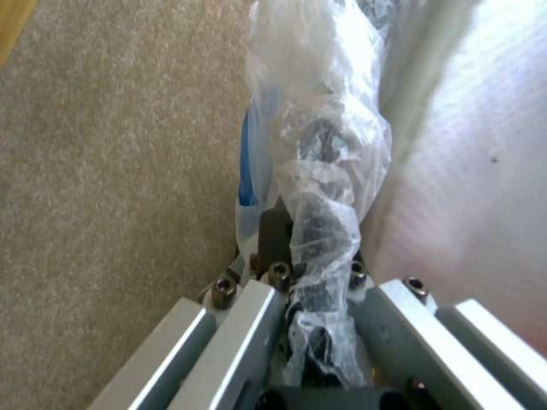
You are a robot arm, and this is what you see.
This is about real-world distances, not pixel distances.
* **distance from the point at [45, 333] to the point at [117, 142]:** 177 mm.
* **foreground pick, the point at [228, 85] vs the point at [150, 196]:** The point at [150, 196].
* **the point at [257, 310] camera distance:** 87 mm.
* **camera range to the point at [141, 334]:** 320 mm.
* **lens-to-point at [117, 142] distance:** 342 mm.
